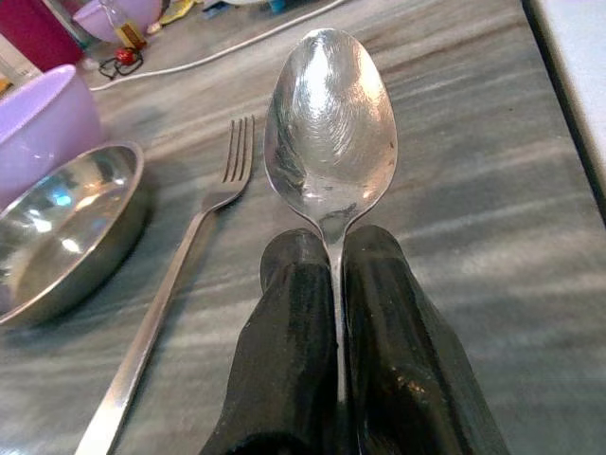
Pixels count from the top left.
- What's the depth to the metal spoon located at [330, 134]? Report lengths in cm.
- Estimated at 11.3 cm.
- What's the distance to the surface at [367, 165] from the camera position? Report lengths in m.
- 0.111 m, roughly.
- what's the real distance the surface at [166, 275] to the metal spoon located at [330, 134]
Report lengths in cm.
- About 10.9 cm apart.
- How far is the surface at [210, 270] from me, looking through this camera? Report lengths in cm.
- Estimated at 16.7 cm.
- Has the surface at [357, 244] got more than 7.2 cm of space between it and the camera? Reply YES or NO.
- YES
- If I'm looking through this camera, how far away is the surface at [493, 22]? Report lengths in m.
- Around 0.196 m.
